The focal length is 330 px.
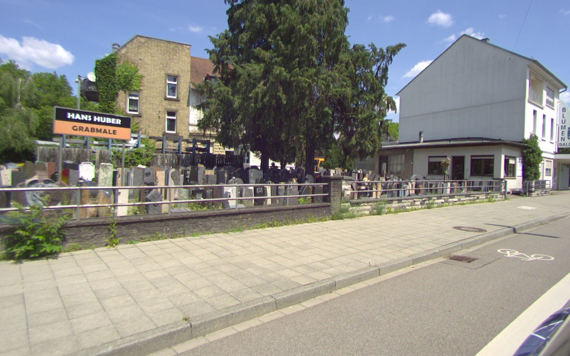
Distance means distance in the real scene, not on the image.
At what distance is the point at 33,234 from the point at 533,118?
108 feet

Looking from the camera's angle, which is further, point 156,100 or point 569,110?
point 569,110

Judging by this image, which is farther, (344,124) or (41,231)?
(344,124)

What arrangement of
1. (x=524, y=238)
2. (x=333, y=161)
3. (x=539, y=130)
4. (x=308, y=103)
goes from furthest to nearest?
(x=539, y=130) → (x=333, y=161) → (x=308, y=103) → (x=524, y=238)

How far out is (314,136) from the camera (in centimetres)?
1426

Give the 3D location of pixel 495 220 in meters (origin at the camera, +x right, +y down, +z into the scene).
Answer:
(6.30, 1.23, 9.98)

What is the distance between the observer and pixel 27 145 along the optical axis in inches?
1309

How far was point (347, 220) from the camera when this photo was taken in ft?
28.5

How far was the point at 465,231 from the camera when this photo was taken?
7913 millimetres

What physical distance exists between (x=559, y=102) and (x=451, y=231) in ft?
113

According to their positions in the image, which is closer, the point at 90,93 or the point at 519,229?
the point at 519,229

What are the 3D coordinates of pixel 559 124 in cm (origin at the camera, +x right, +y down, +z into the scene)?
(2670, -500, 3236)

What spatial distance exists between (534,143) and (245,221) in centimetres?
2725

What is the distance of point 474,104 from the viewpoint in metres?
29.9

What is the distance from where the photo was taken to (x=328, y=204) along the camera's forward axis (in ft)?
28.7

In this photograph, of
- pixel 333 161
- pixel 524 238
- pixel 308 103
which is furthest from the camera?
pixel 333 161

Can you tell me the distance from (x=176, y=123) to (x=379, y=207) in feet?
78.1

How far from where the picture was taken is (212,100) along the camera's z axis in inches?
690

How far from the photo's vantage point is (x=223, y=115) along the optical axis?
16794 millimetres

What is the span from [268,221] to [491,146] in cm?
2234

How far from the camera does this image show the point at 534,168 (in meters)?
25.9

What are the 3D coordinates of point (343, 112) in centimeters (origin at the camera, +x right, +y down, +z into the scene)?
(294, -317, 1651)

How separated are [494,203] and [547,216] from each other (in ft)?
11.5
